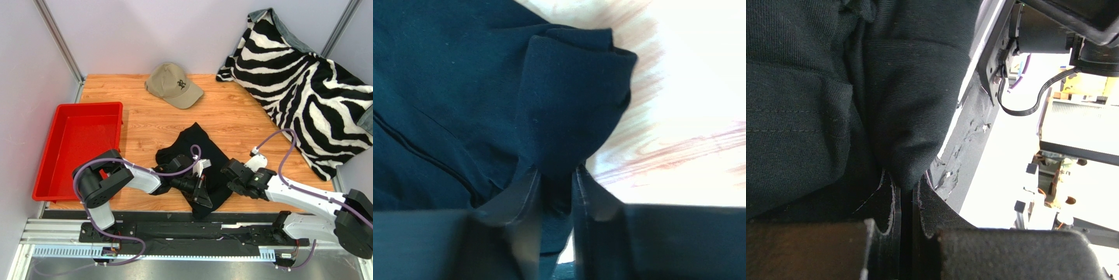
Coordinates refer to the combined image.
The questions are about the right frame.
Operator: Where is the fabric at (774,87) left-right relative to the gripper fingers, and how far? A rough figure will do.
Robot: 5 centimeters left, approximately.
